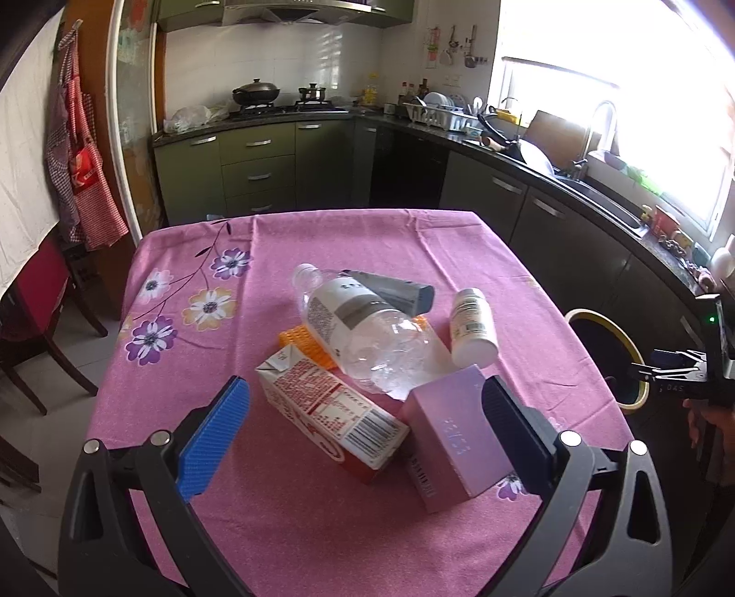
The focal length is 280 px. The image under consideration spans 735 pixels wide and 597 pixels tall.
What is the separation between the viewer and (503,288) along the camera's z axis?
0.38 metres

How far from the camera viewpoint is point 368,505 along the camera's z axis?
0.555 feet

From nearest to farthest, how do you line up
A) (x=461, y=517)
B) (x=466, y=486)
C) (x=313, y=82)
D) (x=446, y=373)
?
(x=466, y=486)
(x=461, y=517)
(x=446, y=373)
(x=313, y=82)

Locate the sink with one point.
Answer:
(597, 193)

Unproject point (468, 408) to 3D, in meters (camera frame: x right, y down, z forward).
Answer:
(0.063, 0.065, 0.155)

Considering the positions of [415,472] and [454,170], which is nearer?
[415,472]

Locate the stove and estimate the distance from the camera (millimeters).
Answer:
(285, 108), 1545 millimeters

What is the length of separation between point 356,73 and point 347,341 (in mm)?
2438

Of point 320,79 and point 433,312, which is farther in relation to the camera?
point 320,79

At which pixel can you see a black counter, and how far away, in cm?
[540,177], 71.1 cm

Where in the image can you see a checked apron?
(83, 161)

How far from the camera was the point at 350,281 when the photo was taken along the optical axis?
244mm

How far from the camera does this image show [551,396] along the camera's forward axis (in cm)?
24.5

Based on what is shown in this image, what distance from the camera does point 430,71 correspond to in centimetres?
147.6

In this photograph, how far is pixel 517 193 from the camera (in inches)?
31.94

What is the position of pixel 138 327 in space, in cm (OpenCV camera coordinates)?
(-27.8, 3.3, 26.5)

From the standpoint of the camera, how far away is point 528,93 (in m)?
1.06

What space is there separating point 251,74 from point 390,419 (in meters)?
2.27

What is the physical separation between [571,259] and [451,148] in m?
0.65

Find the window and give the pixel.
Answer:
[643, 115]

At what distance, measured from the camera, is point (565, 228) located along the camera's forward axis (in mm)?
690

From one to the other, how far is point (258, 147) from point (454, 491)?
179.1 centimetres

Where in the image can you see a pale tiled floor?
(46,427)
